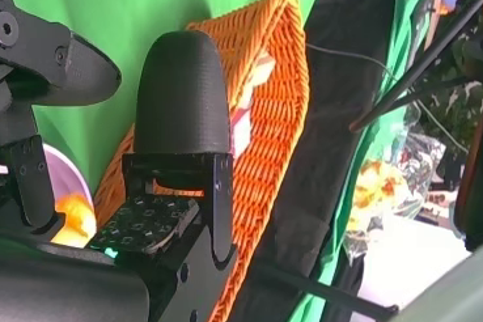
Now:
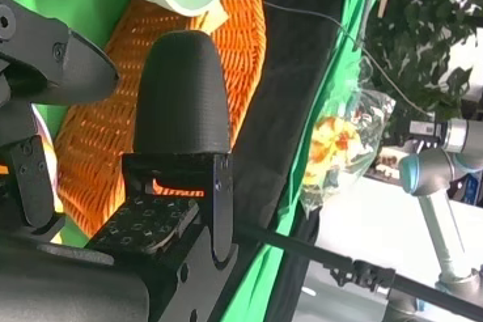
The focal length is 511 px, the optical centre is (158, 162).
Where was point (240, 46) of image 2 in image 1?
[282, 96]
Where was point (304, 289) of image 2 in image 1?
out of view
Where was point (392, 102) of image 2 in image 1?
[441, 148]
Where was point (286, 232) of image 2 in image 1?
[328, 280]
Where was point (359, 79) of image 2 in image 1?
[405, 122]
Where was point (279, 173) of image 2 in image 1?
[321, 219]
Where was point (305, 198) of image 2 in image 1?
[349, 244]
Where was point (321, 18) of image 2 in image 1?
[365, 61]
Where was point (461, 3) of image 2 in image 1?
out of view
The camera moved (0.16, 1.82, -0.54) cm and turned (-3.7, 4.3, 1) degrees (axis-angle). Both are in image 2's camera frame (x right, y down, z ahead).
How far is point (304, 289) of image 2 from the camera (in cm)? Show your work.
Same point in image 1: out of view, so can't triangulate
Estimated depth ≈ 153.6 cm
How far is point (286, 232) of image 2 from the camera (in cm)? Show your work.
Same point in image 1: (328, 280)
Lens distortion: small
Corrected for the turn = (328, 280) rotated by (3.7, -4.3, -1) degrees = (286, 241)
Shift in y = 241 - 232 = 9 px, too small to triangulate
Estimated depth ≈ 100.2 cm
